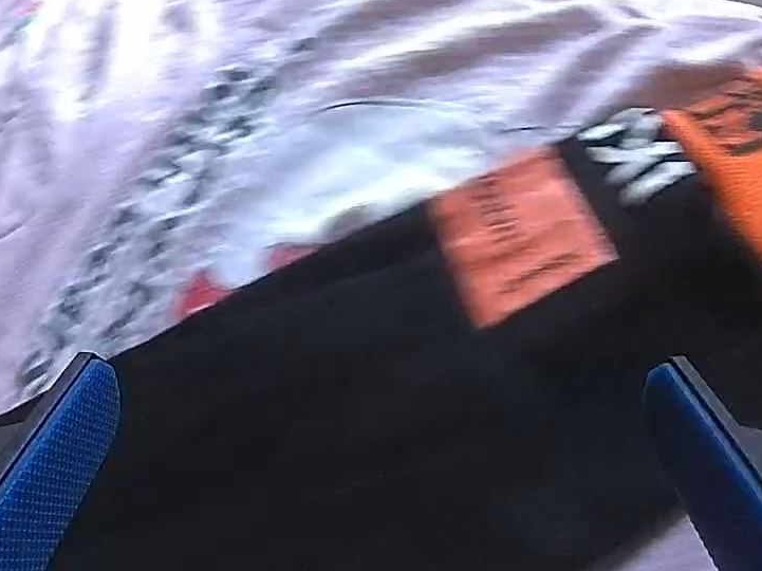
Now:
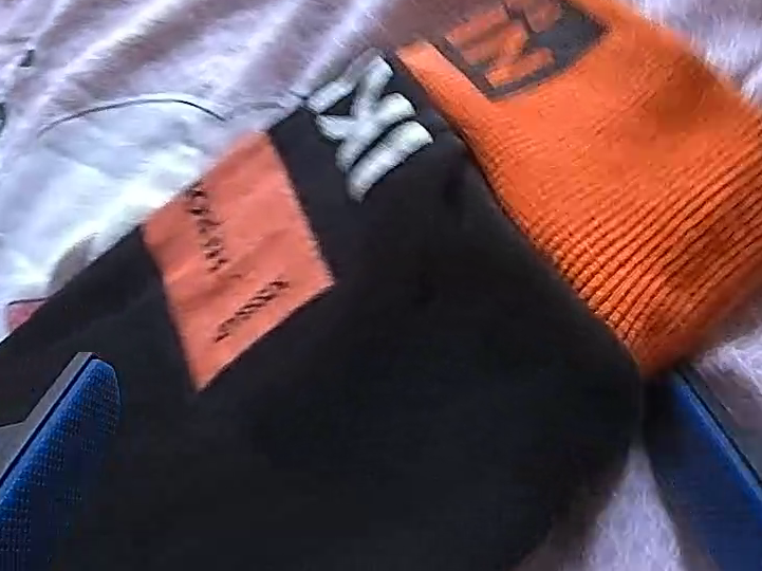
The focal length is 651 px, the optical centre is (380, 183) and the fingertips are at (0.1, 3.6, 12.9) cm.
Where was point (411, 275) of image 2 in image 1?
[663, 262]
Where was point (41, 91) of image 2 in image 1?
[319, 76]
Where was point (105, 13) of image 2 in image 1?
[382, 25]
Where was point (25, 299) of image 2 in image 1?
[293, 244]
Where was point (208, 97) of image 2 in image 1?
[488, 114]
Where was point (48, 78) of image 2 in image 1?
[325, 67]
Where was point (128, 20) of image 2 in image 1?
[411, 36]
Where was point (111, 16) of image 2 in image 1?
[390, 29]
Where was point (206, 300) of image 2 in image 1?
[491, 263]
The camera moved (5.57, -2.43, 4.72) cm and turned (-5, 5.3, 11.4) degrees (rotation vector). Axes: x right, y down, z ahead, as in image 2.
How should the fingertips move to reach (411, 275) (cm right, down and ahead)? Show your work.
Same point in image 1: (663, 262)
Lens distortion: too large to triangulate
Estimated depth ≈ 11.4 cm
Right of the camera = (x − centre x) × depth ÷ focal length = (411 − 380) × 11.4 ÷ 651 = 0.5 cm
Down from the camera = (y − centre y) × depth ÷ focal length = (275 − 183) × 11.4 ÷ 651 = 1.6 cm
From the fingertips = (right, down, depth) − fingertips = (0.5, 1.6, 11.4) − (0.1, 3.6, 12.9) = (0.4, -2.0, -1.5) cm
Between the fingers? no
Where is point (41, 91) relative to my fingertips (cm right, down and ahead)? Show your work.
Same point in image 1: (319, 76)
Lens distortion: too large to triangulate
Estimated depth ≈ 19.6 cm
Right of the camera ≈ -11.4 cm
Down from the camera ≈ -3.1 cm
From the fingertips = (right, down, depth) − fingertips = (-11.4, -3.1, 19.6) − (0.1, 3.6, 12.9) = (-11.5, -6.7, 6.7) cm
Between the fingers? no
